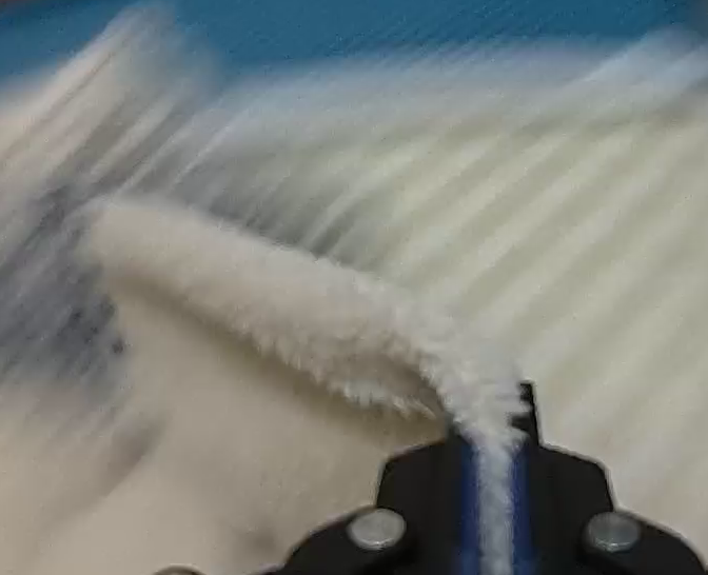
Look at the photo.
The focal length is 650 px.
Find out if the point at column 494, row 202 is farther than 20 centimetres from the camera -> Yes
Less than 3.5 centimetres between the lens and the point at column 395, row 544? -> No
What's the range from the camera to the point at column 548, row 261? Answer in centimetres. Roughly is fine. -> 28
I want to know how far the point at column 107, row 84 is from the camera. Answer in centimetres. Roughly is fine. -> 44
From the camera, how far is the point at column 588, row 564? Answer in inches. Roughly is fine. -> 3
